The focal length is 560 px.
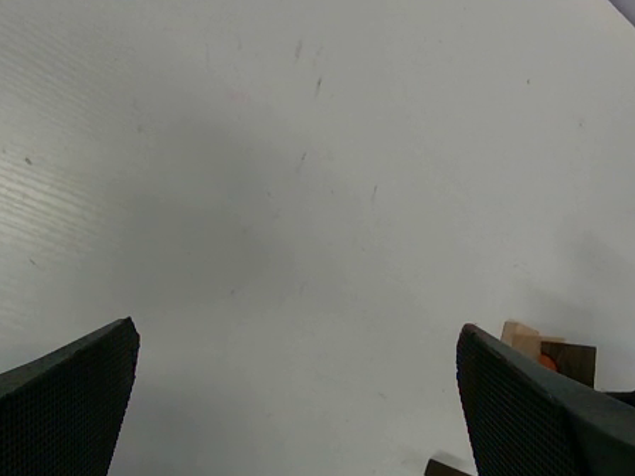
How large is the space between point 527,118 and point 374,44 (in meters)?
0.173

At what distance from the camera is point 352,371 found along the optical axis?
0.400m

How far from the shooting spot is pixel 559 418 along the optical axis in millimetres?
84

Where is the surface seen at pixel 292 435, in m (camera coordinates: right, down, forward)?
(-0.017, 0.136, 0.374)

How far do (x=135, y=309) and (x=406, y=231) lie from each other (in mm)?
211

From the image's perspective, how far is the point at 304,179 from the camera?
38.9 cm

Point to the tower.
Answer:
(544, 352)

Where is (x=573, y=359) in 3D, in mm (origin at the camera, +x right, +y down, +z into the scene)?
(198, 94, 424)

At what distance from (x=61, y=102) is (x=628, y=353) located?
1.868ft

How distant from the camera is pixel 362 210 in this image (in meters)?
0.412

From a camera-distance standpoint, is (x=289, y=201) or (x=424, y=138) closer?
(x=289, y=201)

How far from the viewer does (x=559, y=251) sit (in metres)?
0.521

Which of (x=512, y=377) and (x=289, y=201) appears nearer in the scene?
(x=512, y=377)

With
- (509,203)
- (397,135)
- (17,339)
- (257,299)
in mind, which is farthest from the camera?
(509,203)

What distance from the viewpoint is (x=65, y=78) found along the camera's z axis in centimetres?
31.6

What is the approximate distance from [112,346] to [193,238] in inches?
8.62

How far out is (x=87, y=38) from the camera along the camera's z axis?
0.323m

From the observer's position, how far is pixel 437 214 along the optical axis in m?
0.448
